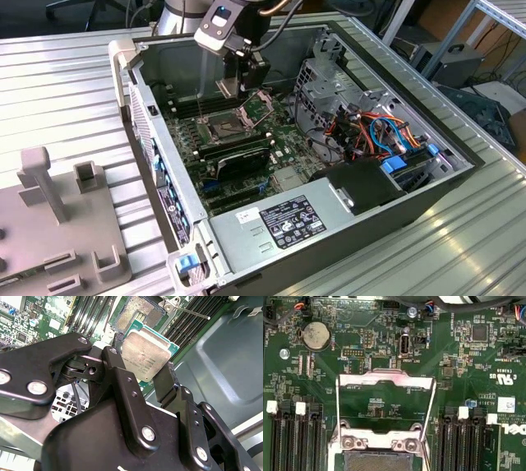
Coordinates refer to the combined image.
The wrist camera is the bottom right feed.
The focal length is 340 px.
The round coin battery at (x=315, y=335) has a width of 2.1 cm.
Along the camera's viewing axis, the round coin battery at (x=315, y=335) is 24.8 cm out.
